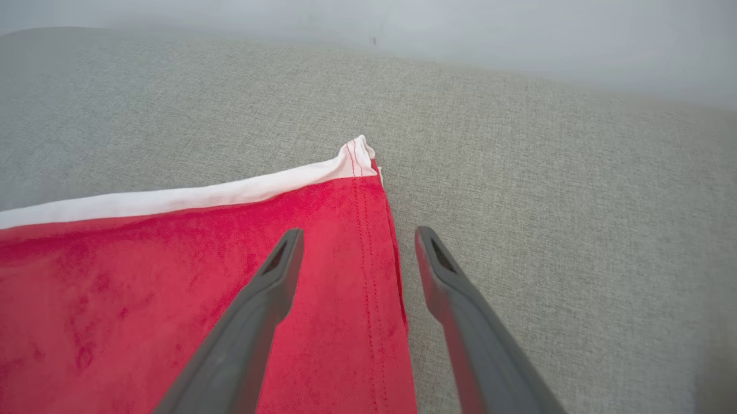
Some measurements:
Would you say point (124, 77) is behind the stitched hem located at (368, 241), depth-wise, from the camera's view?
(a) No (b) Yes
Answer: (b) Yes
